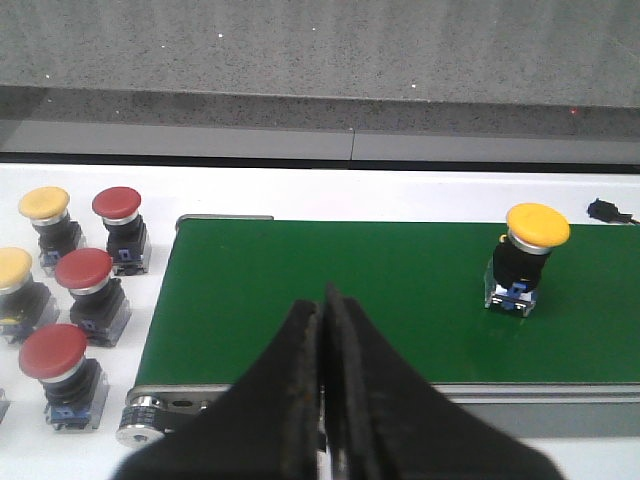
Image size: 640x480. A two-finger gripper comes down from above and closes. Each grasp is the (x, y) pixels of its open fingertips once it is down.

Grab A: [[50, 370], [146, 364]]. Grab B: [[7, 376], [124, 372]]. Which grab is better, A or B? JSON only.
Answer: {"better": "B", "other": "finger_hits_object"}

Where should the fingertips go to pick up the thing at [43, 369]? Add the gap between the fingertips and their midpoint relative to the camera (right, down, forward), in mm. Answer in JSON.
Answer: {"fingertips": [[18, 378], [113, 369]], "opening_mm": 59, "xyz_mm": [-167, 103, 325]}

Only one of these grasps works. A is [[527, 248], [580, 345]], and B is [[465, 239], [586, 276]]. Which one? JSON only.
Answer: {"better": "B", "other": "finger_hits_object"}

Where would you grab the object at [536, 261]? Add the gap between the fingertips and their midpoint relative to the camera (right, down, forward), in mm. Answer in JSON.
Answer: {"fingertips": [[480, 236], [570, 273]], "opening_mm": 60, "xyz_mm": [138, 25, 334]}

